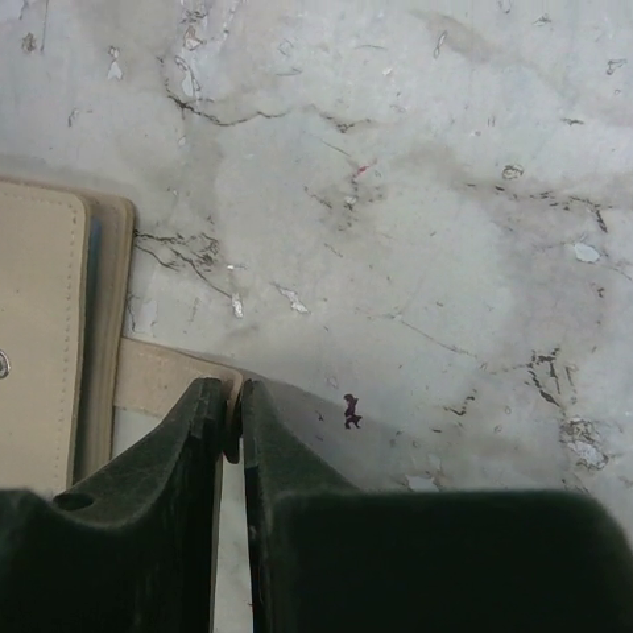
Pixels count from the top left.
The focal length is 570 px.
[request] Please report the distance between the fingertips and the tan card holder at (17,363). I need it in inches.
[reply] 2.5 in.
